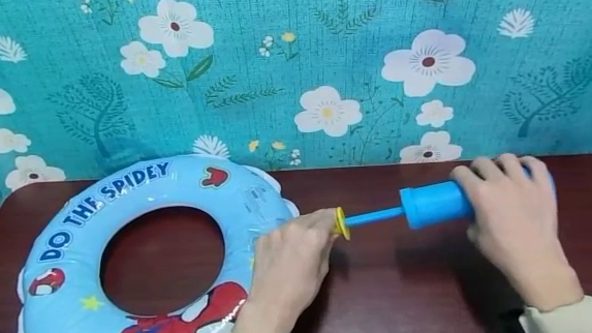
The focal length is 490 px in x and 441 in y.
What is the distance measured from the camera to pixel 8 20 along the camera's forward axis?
22.43 inches

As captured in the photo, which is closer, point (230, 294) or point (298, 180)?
point (230, 294)

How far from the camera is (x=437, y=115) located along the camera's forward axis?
702 mm

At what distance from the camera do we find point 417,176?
79.4cm

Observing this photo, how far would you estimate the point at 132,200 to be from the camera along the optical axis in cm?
67.8

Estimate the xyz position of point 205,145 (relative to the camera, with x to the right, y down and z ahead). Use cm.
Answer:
(-13.9, -3.6, 74.9)

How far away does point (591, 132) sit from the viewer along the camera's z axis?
723 mm

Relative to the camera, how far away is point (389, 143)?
746 mm

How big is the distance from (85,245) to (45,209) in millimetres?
231

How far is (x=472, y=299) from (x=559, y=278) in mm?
169

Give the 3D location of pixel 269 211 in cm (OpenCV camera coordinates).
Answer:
(-3.4, 6.4, 64.3)

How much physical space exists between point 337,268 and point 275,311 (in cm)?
18.4

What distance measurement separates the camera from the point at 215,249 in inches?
25.47

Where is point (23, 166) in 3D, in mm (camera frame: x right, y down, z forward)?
(-436, -1, 777)

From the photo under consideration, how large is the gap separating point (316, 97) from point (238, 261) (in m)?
0.262

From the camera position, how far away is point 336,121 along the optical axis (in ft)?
2.328

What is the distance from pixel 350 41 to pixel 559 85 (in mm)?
281

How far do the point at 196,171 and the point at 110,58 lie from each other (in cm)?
20.9

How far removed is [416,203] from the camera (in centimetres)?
55.2
